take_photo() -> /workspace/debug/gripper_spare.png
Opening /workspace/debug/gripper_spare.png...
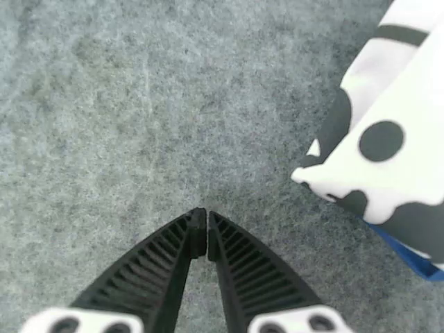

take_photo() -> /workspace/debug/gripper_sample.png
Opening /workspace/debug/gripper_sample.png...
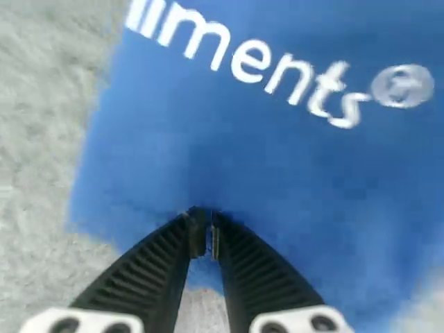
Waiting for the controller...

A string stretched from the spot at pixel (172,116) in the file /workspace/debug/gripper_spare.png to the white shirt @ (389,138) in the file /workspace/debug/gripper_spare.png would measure 3.6 inches.
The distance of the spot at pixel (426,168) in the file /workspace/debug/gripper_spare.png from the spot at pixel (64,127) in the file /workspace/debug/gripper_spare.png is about 5.4 inches.
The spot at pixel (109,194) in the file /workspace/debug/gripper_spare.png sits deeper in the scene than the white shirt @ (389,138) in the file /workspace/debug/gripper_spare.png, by 2.2 inches.
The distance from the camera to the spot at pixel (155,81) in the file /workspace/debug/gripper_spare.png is 5.6 inches.
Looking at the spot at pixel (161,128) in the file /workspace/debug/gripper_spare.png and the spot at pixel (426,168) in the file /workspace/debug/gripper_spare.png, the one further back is the spot at pixel (161,128) in the file /workspace/debug/gripper_spare.png.
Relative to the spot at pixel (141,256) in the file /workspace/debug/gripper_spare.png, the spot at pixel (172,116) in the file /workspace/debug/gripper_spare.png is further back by 1.6 inches.
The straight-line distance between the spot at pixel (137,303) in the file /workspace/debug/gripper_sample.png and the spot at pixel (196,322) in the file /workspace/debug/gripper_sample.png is 6.7 inches.
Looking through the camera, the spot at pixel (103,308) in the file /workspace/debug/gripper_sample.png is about 3.1 inches away.
